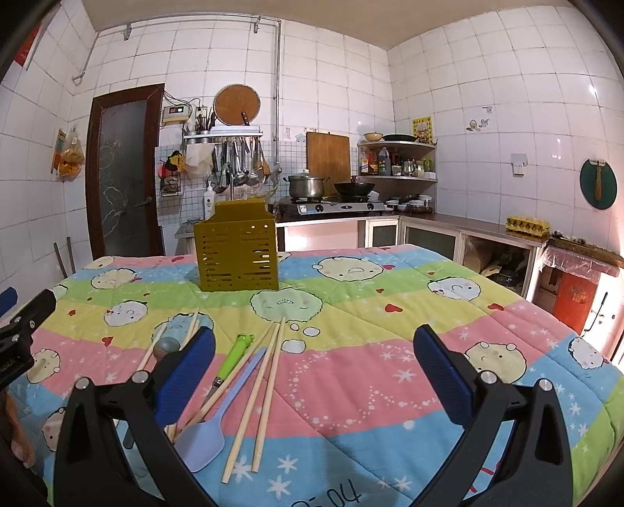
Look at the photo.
<question>What depth does the camera see pixel (x=166, y=100) at?</question>
<answer>About 1.268 m.</answer>
<question>What depth does the camera see pixel (x=288, y=294) at?</question>
<answer>About 0.403 m.</answer>
<question>What depth does the camera see pixel (x=278, y=361) at?</question>
<answer>About 0.239 m.</answer>
<question>What depth does the camera see pixel (x=416, y=96) at?</question>
<answer>About 1.871 m.</answer>
<question>What depth does the camera see pixel (x=244, y=320) at?</question>
<answer>About 0.322 m.</answer>
<question>What depth does the camera see pixel (x=401, y=194) at?</question>
<answer>About 2.301 m.</answer>
<question>please estimate depth for pixel (x=466, y=342)</question>
<answer>About 0.234 m.</answer>
<question>I want to know how far pixel (x=288, y=294) is from pixel (x=416, y=96).</question>
<answer>About 2.480 m.</answer>
